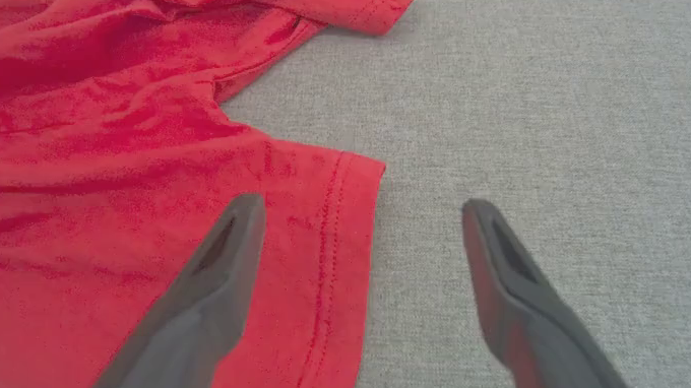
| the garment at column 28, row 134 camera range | 22.9 cm |
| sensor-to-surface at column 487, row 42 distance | 26.4 cm |
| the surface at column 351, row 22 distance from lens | 26.3 cm |
